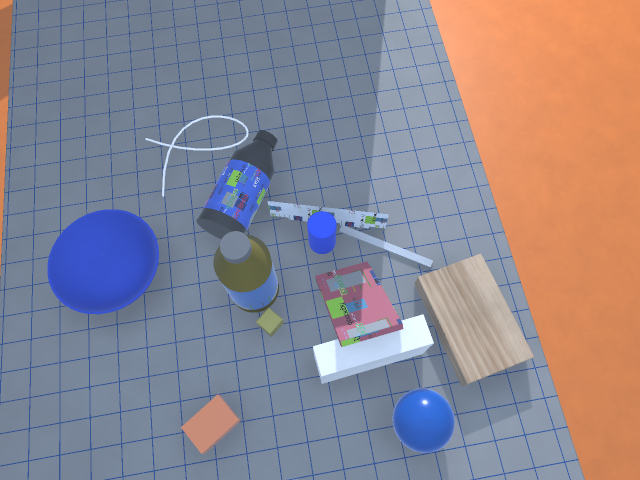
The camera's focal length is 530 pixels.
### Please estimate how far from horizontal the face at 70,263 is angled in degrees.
Around 52 deg.

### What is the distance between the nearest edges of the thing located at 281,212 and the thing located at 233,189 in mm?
Around 13 mm.

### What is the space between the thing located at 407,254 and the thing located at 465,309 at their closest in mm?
Around 11 mm.

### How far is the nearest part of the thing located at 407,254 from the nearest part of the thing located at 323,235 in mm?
Around 8 mm.

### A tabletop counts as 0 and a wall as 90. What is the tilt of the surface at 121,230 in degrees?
Around 49 deg.

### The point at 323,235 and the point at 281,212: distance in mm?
Around 81 mm.

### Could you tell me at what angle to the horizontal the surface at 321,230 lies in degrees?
Around 0 deg.

